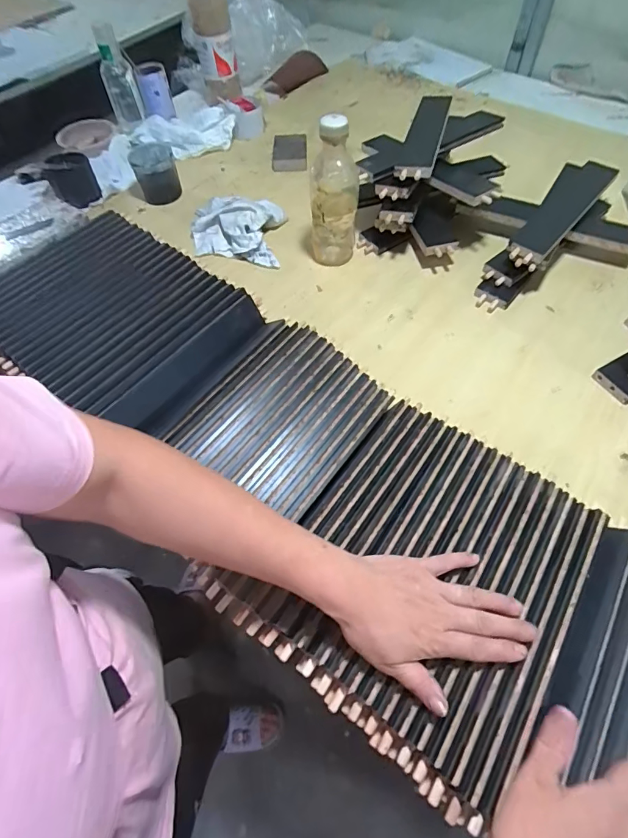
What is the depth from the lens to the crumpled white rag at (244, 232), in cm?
78.1
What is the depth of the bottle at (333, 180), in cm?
68.0
